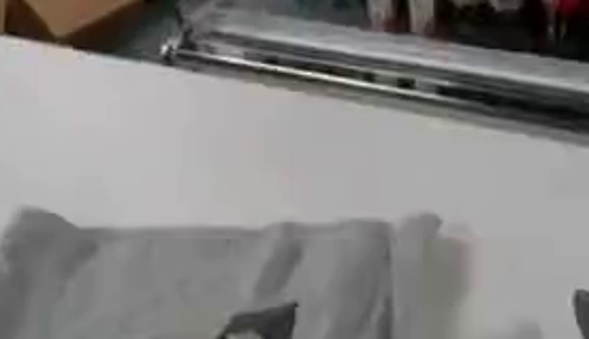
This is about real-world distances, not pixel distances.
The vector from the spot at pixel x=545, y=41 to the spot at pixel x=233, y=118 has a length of 83.4 cm.
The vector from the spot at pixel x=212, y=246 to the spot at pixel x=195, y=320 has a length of 3.7 cm.
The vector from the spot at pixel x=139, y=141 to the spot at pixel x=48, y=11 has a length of 180.9 cm.
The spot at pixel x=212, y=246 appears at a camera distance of 28.6 cm.
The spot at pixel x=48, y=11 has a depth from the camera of 202.0 cm.
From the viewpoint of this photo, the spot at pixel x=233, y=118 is 35.5 cm away.
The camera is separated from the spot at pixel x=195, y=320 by 25.8 cm.
